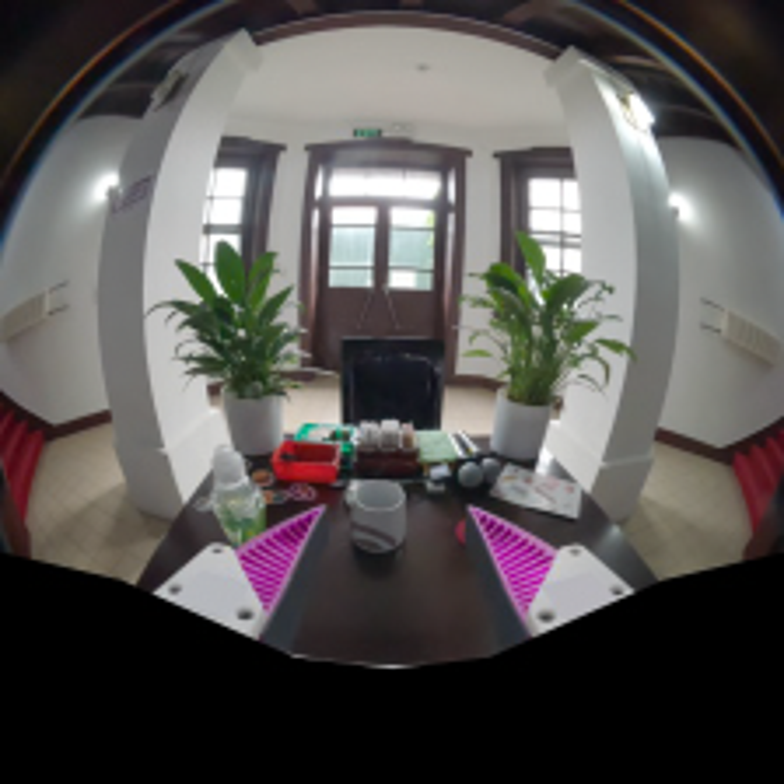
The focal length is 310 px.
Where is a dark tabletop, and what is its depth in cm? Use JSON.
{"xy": [379, 603], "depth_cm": 35.4}
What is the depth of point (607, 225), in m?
1.015
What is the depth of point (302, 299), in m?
3.494
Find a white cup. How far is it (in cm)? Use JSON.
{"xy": [376, 519], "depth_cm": 43.5}
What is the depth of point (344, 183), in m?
3.317
